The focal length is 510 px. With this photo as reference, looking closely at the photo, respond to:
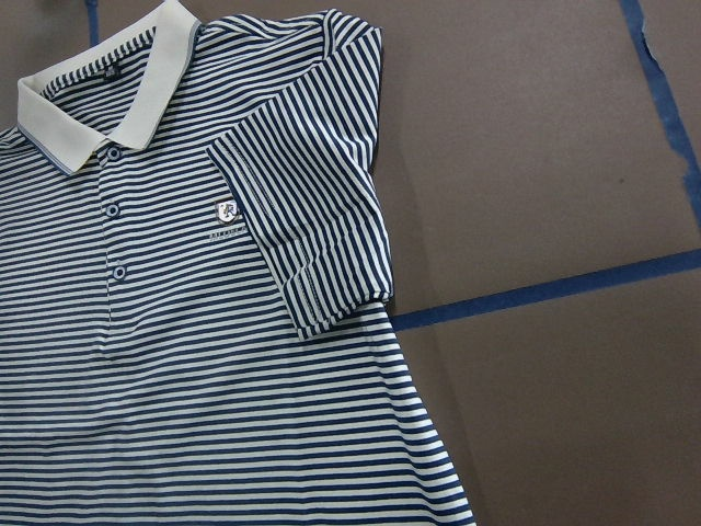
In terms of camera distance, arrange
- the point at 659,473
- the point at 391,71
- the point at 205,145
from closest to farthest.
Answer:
the point at 659,473
the point at 391,71
the point at 205,145

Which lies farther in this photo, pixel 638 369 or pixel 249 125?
pixel 249 125

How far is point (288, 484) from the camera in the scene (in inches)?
12.35

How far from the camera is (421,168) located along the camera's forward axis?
32.9 centimetres

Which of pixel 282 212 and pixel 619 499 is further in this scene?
pixel 282 212

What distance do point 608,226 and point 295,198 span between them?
0.195 metres

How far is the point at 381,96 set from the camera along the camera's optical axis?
13.72 inches

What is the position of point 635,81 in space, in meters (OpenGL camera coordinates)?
(0.166, 0.105, -0.295)

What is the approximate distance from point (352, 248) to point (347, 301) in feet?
0.110

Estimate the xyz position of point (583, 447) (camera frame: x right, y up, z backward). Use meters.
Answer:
(0.123, -0.099, -0.270)

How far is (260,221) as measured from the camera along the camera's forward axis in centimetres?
34.9

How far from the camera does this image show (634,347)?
0.887 feet

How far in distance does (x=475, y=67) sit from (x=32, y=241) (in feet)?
1.238

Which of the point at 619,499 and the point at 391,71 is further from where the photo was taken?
the point at 391,71

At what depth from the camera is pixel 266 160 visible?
358 mm

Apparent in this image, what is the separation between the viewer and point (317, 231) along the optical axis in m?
0.337

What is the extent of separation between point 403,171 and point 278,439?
0.625 feet

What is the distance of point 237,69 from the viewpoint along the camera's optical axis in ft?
1.253

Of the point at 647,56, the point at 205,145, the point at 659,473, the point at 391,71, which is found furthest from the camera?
the point at 205,145

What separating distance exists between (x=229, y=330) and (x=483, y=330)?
16.9cm

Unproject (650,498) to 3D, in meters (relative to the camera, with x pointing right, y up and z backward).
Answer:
(0.151, -0.120, -0.256)

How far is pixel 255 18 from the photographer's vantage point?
390mm

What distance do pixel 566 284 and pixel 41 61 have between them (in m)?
0.493
